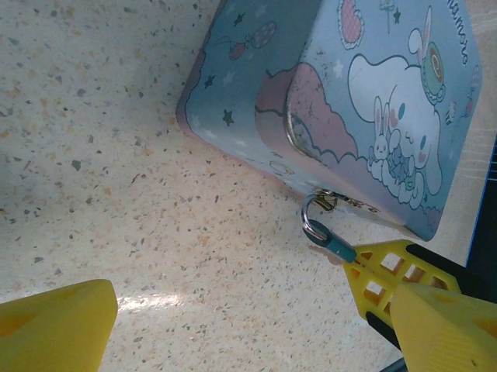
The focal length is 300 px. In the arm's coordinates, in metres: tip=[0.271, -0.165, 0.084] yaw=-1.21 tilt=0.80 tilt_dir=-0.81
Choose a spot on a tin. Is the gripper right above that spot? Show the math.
Tin: pixel (373, 101)
Spot straight below the gripper: (149, 234)
Gap right in the picture ≈ 0.063 m
Gap up in the picture ≈ 0.062 m
Picture right, in the arm's axes = (cos(yaw), sin(yaw)) = (cos(-1.21), sin(-1.21)) = (0.353, -0.936)
Picture up, in the arm's axes = (-sin(yaw), cos(yaw)) = (0.936, 0.353)
Move = gap right × picture right + gap up × picture up = 0.063 × (0.353, -0.936) + 0.062 × (0.936, 0.353) = (0.080, -0.037) m
Goal = tip + move = (0.271, -0.165) + (0.080, -0.037) = (0.351, -0.202) m
Length of the move = √(0.080² + (-0.037)²) = 0.088 m
Lined up (within 0.02 m)? 0.088 ≥ 0.02, so no
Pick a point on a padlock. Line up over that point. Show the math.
Padlock: pixel (330, 242)
Spot straight below the gripper: (149, 234)
Gap right in the picture ≈ 0.079 m
Gap up in the picture ≈ -0.009 m
Picture right, in the arm's axes = (cos(yaw), sin(yaw)) = (cos(-1.21), sin(-1.21)) = (0.353, -0.936)
Picture up, in the arm's axes = (-sin(yaw), cos(yaw)) = (0.936, 0.353)
Move = gap right × picture right + gap up × picture up = 0.079 × (0.353, -0.936) + (-0.009) × (0.936, 0.353) = (0.019, -0.077) m
Goal = tip + move = (0.271, -0.165) + (0.019, -0.077) = (0.290, -0.242) m
Length of the move = √(0.019² + (-0.077)²) = 0.079 m
Lined up to begin with (within 0.02 m)? 0.079 ≥ 0.02, so no
